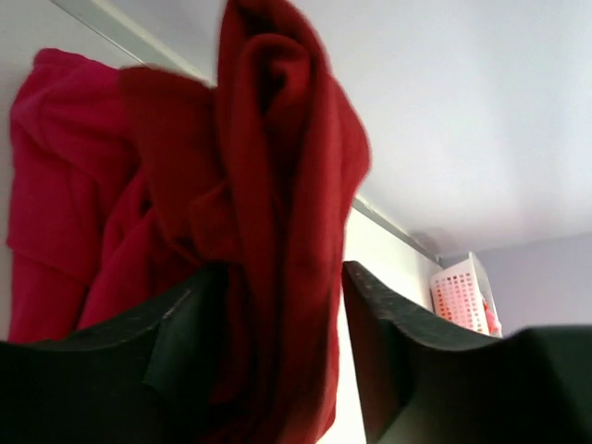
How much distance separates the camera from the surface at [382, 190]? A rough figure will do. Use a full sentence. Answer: The camera is separated from the surface at [382, 190] by 59 cm.
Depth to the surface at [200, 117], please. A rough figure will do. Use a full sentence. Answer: Along the camera's viewing axis, the surface at [200, 117] is 12 cm out.
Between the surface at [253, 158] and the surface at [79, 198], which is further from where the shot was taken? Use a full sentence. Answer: Between the surface at [79, 198] and the surface at [253, 158], the object deeper in the scene is the surface at [79, 198].
